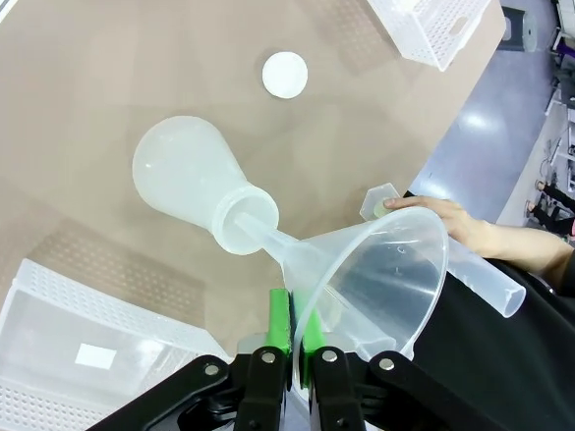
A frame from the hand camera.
In terms of distance to the camera, which is greater: the spot at 487,77 or the spot at 282,248?
=> the spot at 487,77
In this image, is the spot at 519,171 over 190 centimetres away from the camera?
=> yes
Determine the distance from the spot at 519,171 to the spot at 282,248.
=> approx. 374.2 centimetres
Need the camera-distance difference: the spot at 481,152 minus the spot at 493,408.
=> approx. 208.3 centimetres
Does the spot at 218,396 appear closer to the camera than the spot at 476,231 in this picture?
=> yes
what's the real distance the spot at 476,231 to the spot at 493,408
=> approx. 23.9 centimetres
